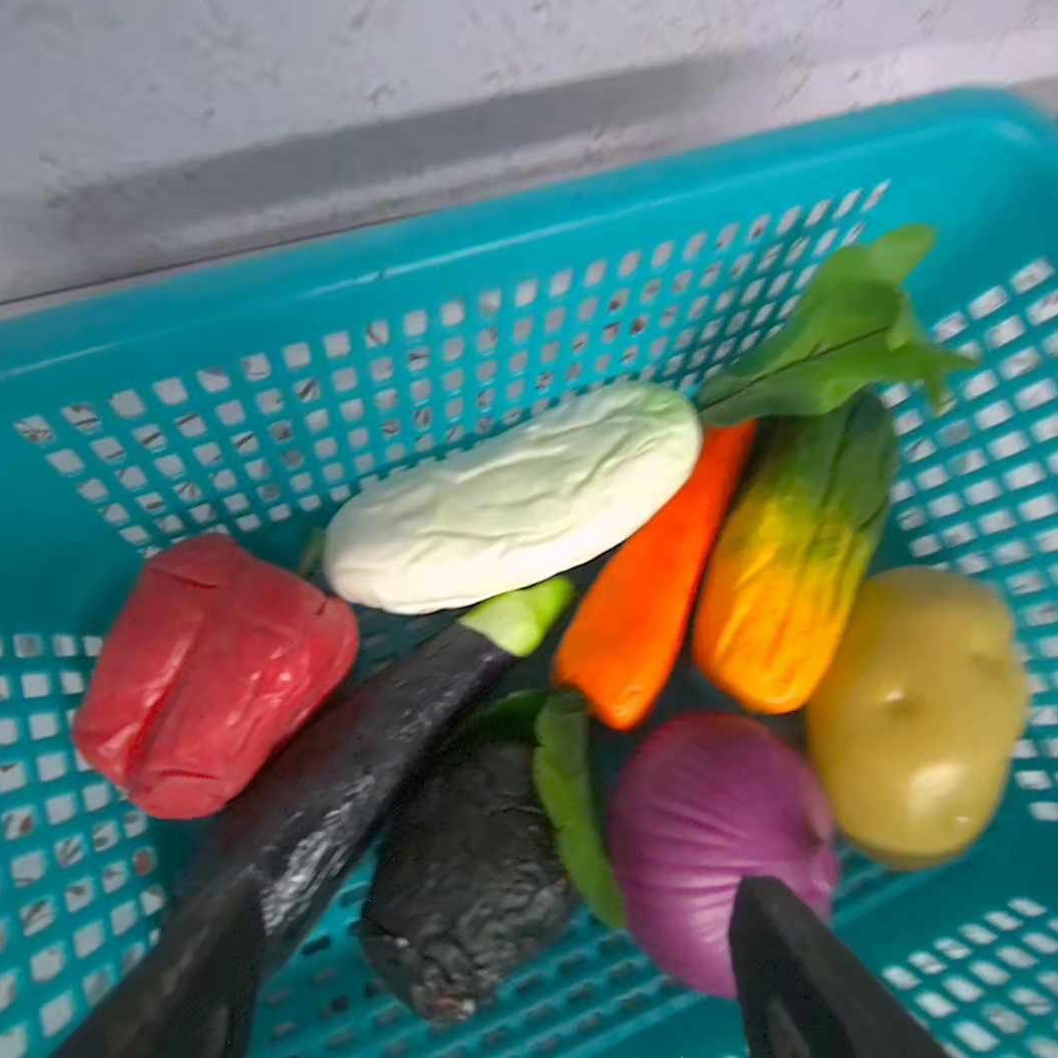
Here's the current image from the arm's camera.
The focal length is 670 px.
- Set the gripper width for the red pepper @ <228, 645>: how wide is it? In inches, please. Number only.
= 2.3
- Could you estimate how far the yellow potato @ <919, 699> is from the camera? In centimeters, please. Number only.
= 20.9
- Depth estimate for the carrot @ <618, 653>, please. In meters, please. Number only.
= 0.217
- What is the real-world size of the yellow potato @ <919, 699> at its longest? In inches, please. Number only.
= 3.6
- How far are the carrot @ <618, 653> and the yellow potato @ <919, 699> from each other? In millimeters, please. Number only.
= 94
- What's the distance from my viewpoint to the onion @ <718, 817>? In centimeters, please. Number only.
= 18.7
